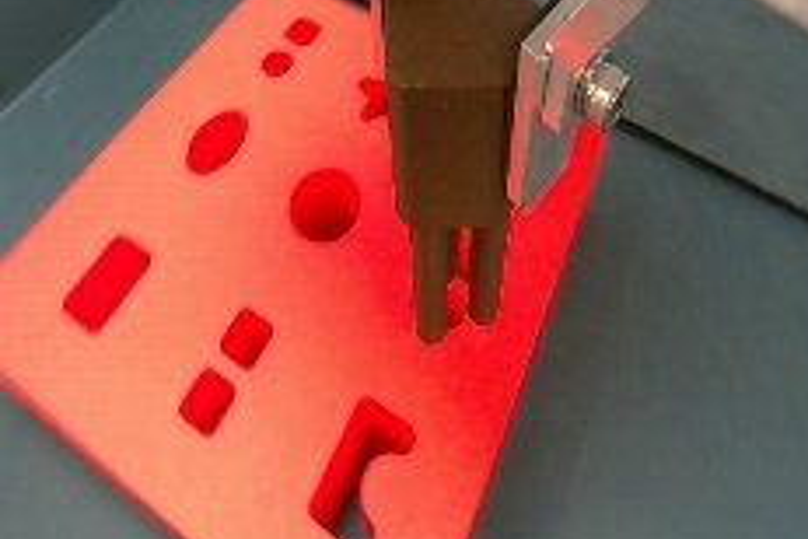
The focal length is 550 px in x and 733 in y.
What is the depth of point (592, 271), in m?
0.32
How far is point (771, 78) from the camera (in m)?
0.33
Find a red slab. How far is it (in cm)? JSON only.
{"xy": [215, 313], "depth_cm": 24.1}
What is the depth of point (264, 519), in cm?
20.2
